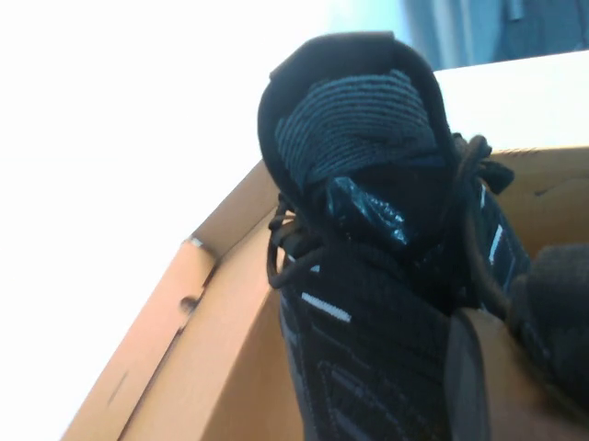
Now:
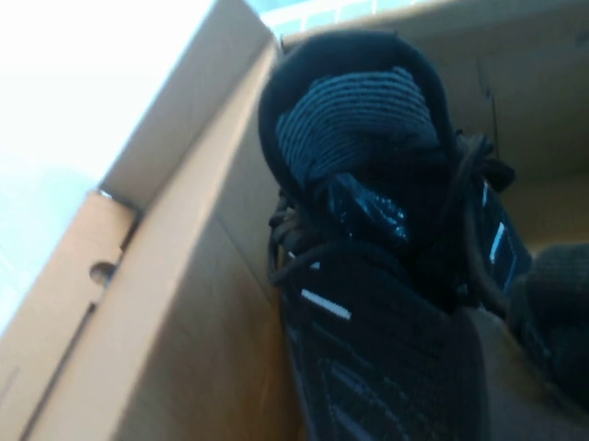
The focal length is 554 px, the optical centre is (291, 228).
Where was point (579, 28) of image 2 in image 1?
[527, 190]
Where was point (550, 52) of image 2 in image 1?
[508, 202]
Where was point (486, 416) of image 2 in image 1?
on the gripper
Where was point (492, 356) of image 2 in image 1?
on the gripper
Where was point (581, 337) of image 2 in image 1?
on the gripper
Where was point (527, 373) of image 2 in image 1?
on the gripper
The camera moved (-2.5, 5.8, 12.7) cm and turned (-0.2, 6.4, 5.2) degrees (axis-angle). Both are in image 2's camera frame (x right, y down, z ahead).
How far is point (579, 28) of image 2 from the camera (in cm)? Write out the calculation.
In image 1: (527, 190)
Lens distortion: small
Without the rotation = (527, 190) rotated by (0.2, -6.4, -5.2) degrees = (453, 172)
Shift in y = 172 - 28 = 144 px
Pixels from centre = 172 - 228 = -56 px
Depth = (focal length * move down - pixels from centre * move ahead) / shift = (554 * 5.8 - (-56) * 12.7) / 144 = (3213.2 - (-711.2)) / 144 = 3924.4 / 144 = 27.3 cm
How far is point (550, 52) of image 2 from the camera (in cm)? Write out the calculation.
In image 1: (508, 202)
Lens distortion: small
Without the rotation = (508, 202) rotated by (0.2, -6.4, -5.2) degrees = (436, 185)
Shift in y = 185 - 52 = 133 px
Pixels from centre = 185 - 228 = -43 px
Depth = (focal length * move down - pixels from centre * move ahead) / shift = (554 * 5.8 - (-43) * 12.7) / 133 = (3213.2 - (-546.1)) / 133 = 3759.3 / 133 = 28.3 cm
